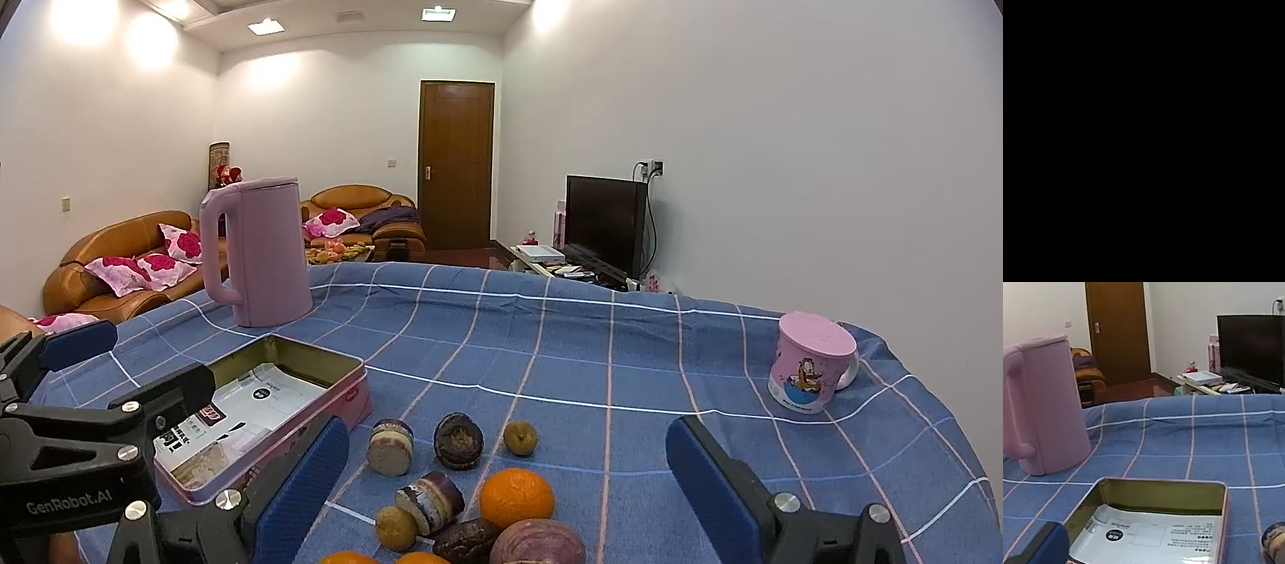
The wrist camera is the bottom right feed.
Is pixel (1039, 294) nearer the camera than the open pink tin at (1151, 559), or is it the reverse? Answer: open pink tin at (1151, 559)
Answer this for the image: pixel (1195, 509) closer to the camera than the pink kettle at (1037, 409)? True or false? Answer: True
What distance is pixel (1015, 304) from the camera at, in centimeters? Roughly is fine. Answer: 381
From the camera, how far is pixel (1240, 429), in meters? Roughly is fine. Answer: 0.48
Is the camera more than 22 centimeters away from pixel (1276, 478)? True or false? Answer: True
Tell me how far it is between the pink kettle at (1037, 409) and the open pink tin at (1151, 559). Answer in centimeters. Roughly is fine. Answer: 29
